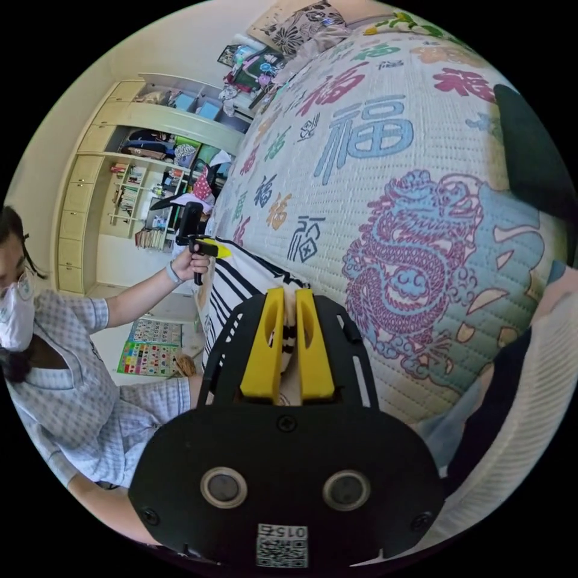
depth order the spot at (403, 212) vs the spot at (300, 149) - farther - The spot at (300, 149)
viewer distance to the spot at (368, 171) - 13.1 centimetres
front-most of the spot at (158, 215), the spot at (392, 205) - The spot at (392, 205)
